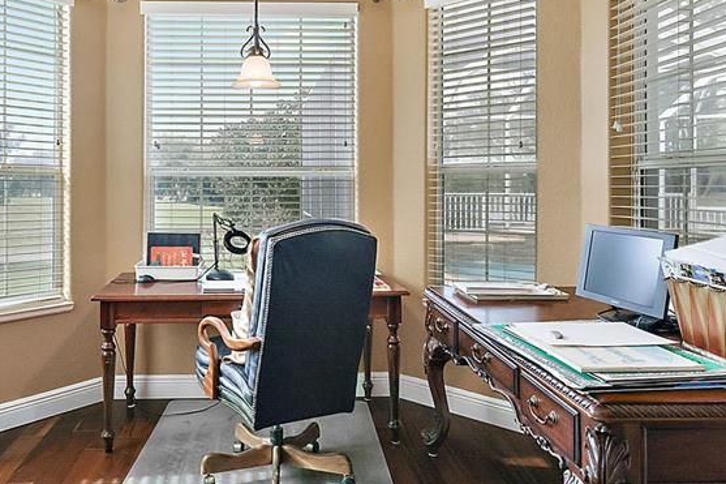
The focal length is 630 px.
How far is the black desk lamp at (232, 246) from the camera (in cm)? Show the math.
Endpoints: (218, 213), (211, 280)
Actual span ≈ 35.3 cm
Apparent span = √((218 − 211)² + (280 − 213)²) = 67 px
Distance from the camera = focal length × actual span ÷ apparent span = 630 × 35.3 ÷ 67 = 331.9 cm
